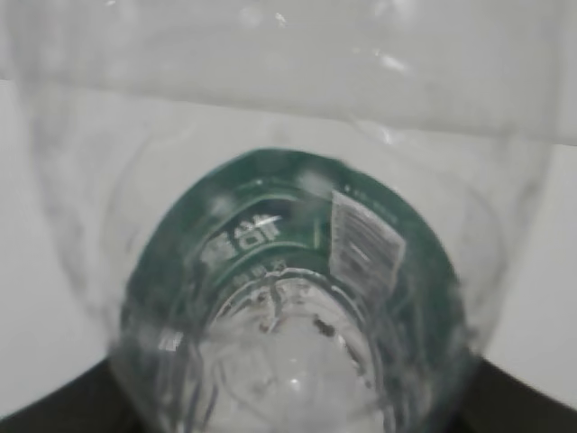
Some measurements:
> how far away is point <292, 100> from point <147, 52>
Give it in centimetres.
17.3
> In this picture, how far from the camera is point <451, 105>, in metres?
0.484
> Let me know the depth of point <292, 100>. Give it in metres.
0.514
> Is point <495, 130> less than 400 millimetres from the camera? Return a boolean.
False
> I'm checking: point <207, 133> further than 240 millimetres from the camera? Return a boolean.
True
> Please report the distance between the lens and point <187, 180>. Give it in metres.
0.432
